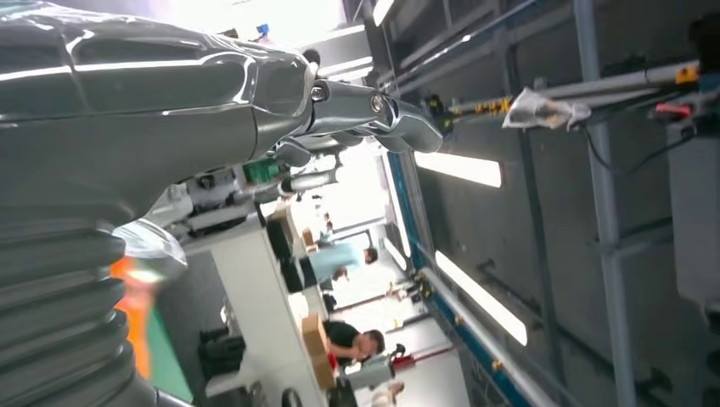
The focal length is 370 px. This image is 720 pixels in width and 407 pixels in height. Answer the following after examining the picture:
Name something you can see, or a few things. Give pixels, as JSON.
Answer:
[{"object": "cap", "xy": [149, 245]}]

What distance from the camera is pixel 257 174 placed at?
2517 mm
